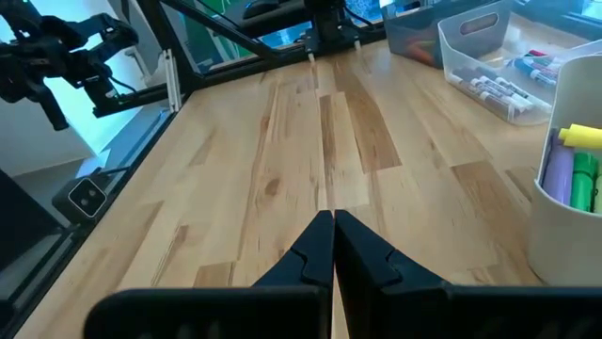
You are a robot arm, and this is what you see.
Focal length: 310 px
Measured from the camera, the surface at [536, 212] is 18.4 centimeters away.
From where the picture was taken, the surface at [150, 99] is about 77.0 centimeters away.
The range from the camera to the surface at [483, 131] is 34.5 centimeters.
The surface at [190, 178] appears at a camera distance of 43.5 centimeters.
